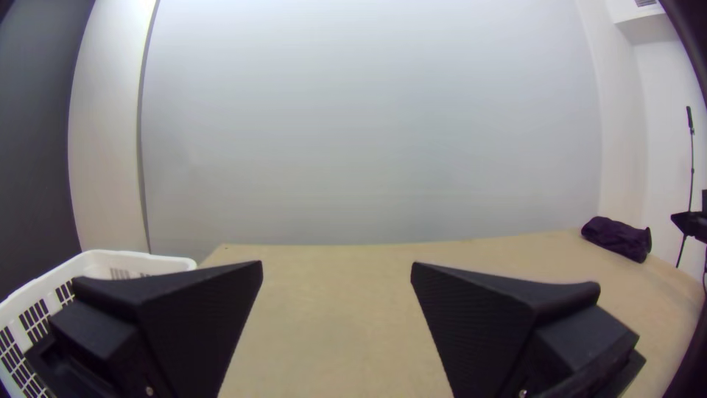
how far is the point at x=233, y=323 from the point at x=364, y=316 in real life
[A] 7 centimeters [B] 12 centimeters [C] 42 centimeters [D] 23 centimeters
D
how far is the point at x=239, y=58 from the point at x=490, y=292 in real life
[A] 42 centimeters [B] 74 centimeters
B
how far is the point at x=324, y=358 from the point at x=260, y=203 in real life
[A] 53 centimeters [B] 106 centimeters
A
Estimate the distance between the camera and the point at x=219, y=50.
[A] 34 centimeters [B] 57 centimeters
B
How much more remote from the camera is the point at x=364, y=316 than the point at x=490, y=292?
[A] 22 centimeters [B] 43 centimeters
A
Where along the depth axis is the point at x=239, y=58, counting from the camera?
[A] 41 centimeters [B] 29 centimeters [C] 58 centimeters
C
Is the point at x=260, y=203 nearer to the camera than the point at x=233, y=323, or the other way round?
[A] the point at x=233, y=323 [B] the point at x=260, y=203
A
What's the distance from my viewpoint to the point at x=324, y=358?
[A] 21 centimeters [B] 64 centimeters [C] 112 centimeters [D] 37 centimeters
A
